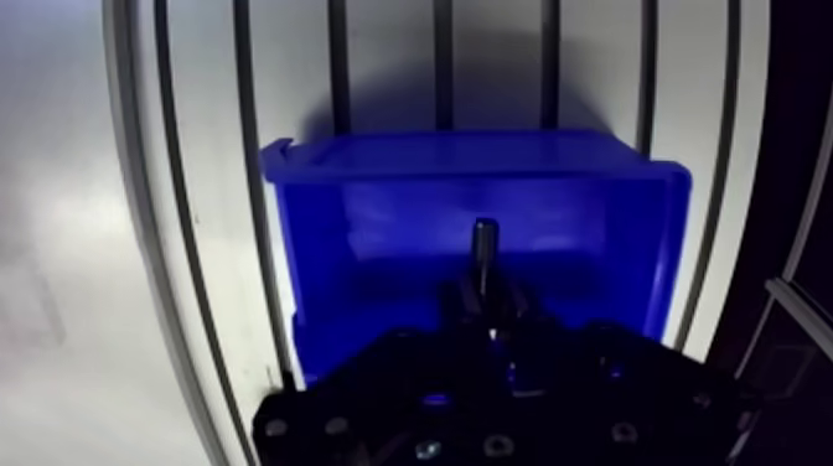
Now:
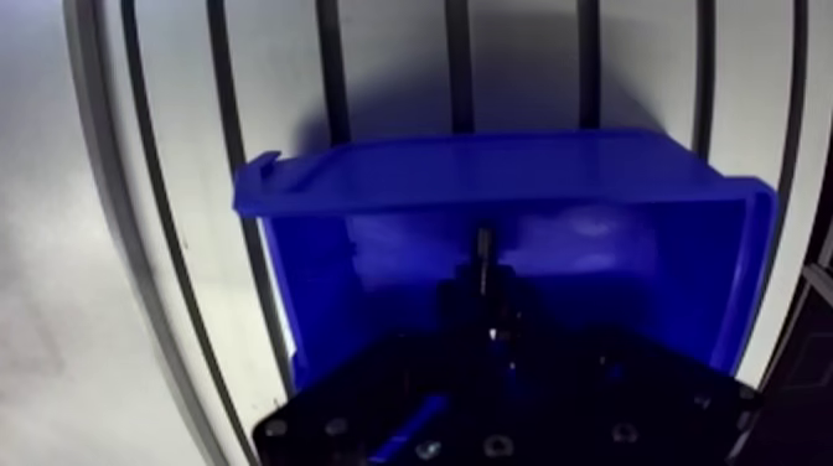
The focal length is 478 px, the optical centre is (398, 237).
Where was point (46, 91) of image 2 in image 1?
[77, 76]
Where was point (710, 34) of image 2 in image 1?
[654, 52]
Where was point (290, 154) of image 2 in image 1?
[300, 141]
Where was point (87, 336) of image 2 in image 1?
[92, 307]
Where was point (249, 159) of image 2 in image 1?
[263, 145]
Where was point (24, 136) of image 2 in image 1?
[49, 117]
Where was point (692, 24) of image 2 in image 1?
[637, 44]
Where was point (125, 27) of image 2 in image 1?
[156, 25]
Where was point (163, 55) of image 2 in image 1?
[190, 51]
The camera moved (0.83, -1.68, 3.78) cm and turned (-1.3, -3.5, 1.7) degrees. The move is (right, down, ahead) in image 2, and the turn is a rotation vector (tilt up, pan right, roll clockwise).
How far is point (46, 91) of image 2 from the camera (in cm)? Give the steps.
Same point in image 1: (77, 76)
Lens distortion: too large to triangulate
Estimated depth ≈ 19.1 cm
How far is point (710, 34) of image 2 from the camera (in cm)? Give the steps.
Same point in image 1: (654, 52)
Lens distortion: too large to triangulate
Estimated depth ≈ 14.8 cm
